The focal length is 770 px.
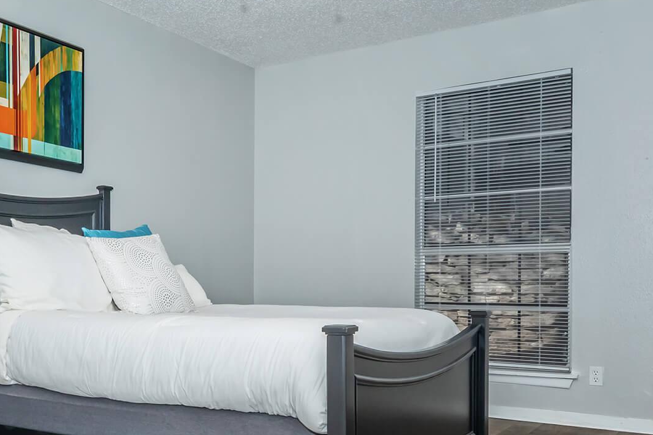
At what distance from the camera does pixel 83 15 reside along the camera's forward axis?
14.0 feet

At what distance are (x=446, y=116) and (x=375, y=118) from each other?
48 centimetres

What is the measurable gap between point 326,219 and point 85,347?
10.7ft

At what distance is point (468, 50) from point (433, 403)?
307cm

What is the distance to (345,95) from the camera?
5.67 m

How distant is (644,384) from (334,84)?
8.98ft

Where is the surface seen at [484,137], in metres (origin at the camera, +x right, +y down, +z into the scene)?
(0.96, -0.49, 5.26)

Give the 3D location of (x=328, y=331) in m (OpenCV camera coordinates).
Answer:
(0.00, 0.31, 2.11)

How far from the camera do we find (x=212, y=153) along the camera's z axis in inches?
214

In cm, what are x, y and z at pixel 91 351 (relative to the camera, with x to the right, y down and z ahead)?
(-80, 46, 252)

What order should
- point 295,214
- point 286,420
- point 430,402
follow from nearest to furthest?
point 286,420 < point 430,402 < point 295,214

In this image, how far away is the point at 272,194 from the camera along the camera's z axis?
587cm

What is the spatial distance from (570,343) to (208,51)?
300 cm

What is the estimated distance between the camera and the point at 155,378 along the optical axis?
2.37 metres

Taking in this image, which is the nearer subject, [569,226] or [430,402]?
[430,402]

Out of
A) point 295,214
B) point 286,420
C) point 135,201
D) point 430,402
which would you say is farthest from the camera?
point 295,214

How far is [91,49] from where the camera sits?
432 centimetres

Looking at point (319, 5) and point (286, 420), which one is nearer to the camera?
point (286, 420)

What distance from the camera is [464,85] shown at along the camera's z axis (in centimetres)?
530

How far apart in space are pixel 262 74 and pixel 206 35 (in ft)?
2.88

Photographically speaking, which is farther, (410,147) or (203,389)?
(410,147)

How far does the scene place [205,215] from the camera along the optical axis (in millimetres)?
5316

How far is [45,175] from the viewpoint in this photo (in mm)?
3975
